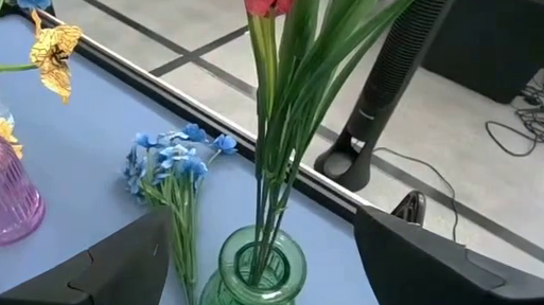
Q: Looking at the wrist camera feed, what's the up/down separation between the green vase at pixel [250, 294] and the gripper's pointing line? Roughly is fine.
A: 0.07 meters down
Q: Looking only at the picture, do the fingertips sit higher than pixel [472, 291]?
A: yes
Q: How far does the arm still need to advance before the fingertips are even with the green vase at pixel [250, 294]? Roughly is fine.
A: 0.05 meters
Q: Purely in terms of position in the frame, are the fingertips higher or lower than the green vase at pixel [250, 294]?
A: higher
